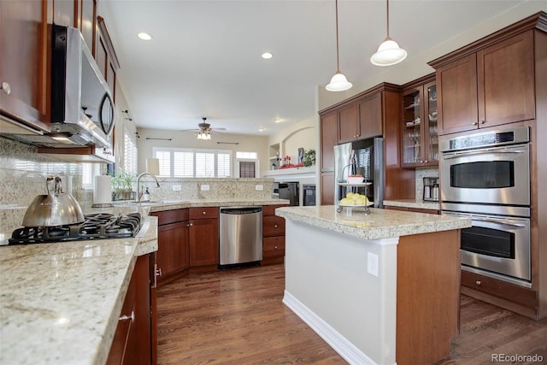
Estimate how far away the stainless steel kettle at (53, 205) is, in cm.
127.2
